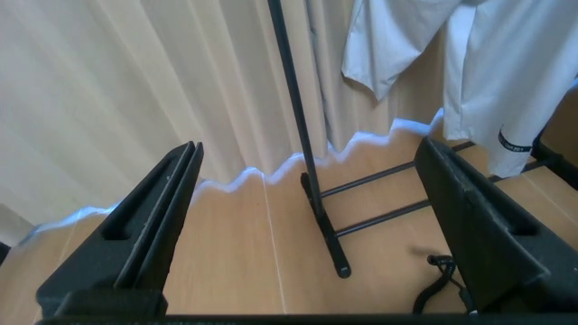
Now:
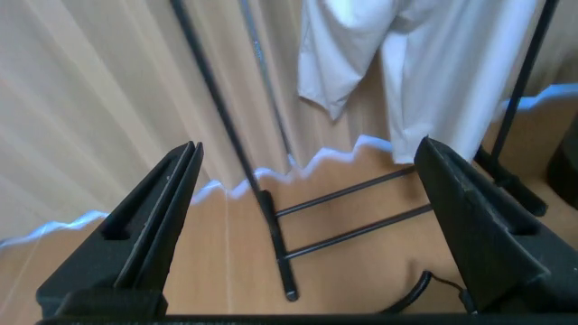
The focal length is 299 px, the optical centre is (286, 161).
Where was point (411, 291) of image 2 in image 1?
hidden
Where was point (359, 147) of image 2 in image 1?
[394, 130]
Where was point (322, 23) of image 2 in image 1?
out of view
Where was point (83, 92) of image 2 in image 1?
[133, 72]
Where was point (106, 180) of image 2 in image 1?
[147, 163]
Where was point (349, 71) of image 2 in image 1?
[406, 47]
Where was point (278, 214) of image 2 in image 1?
[320, 195]
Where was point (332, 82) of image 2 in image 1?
[387, 59]
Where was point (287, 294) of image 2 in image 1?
[340, 271]
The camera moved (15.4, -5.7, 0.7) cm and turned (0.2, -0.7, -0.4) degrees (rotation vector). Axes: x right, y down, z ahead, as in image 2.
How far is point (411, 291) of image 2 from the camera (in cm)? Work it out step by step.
Same point in image 1: hidden, so can't triangulate
Estimated depth ≈ 74.6 cm
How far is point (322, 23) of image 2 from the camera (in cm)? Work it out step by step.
Same point in image 1: out of view, so can't triangulate
Estimated depth ≈ 67.8 cm
